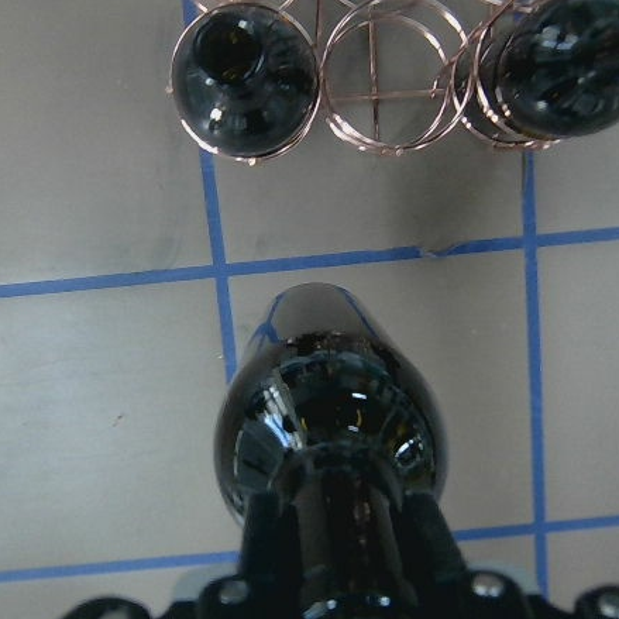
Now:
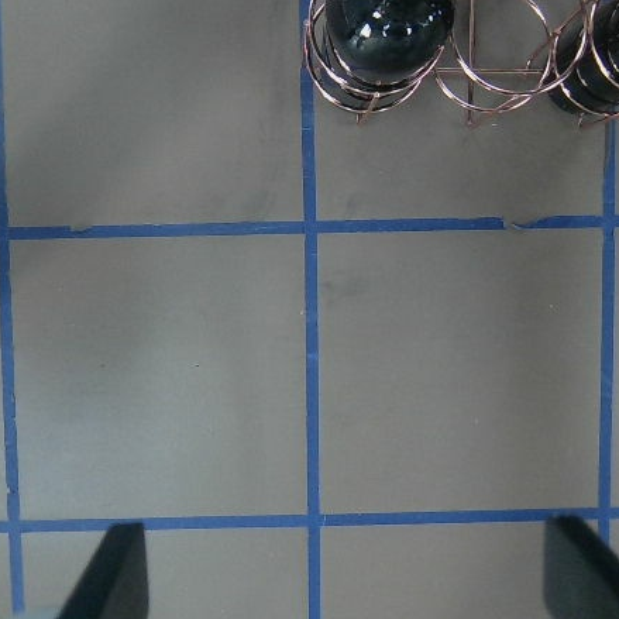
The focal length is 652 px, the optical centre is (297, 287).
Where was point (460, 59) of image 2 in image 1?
[338, 116]
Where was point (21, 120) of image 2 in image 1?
out of view
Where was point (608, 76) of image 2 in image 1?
[498, 122]
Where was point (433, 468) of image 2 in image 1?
hidden
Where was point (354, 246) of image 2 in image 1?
[267, 286]
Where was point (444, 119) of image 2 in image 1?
[351, 148]
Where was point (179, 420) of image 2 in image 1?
[108, 471]
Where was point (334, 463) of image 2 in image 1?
hidden
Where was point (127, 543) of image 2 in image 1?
on the gripper
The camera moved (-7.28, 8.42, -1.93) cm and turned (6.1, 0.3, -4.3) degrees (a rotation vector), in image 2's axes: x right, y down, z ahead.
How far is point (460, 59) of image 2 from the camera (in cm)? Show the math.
Same point in image 1: (338, 116)
Lens distortion: small
Without the rotation = (338, 116) rotated by (-6.1, -0.3, 4.3) degrees = (344, 192)
Parallax in y = 192 − 59 = 133 px
Pixels from centre = 192 − 287 = -95 px
Depth = (focal length × move down − pixels from centre × move ahead) ÷ parallax = (652 × 8.42 − (-95) × (-1.93)) ÷ 133 = (5489.84 − 183.35) ÷ 133 = 5306.49 ÷ 133 = 39.9 cm
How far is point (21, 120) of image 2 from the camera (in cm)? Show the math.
Same point in image 1: out of view, so can't triangulate
Depth by eye ≈ 51.1 cm
